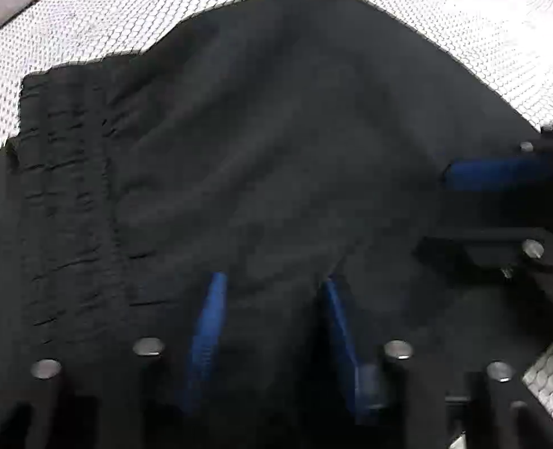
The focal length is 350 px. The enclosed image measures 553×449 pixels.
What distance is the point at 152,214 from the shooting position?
15.4 centimetres

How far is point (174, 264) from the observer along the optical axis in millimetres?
143

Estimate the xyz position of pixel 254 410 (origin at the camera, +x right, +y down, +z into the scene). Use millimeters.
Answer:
(-8, 70, 119)

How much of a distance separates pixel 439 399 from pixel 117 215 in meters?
0.147

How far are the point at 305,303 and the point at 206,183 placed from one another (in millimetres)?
72

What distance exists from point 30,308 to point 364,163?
0.599 ft

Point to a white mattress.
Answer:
(481, 3)

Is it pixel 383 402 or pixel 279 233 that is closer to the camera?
pixel 383 402

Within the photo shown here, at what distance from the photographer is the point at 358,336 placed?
0.316 ft

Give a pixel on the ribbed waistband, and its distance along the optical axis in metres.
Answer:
(69, 178), 0.156 metres

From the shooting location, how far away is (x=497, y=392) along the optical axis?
0.066m

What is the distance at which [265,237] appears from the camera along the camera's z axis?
15.5 centimetres

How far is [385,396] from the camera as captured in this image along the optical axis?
0.239ft

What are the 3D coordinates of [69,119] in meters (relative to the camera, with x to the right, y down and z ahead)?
(-0.120, -0.059, 0.171)

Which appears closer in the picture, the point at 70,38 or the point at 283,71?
the point at 283,71

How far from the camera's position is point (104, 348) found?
0.119 meters

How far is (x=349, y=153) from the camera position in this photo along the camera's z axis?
0.609ft

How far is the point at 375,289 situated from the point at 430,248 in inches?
1.51

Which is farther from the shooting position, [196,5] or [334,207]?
[196,5]
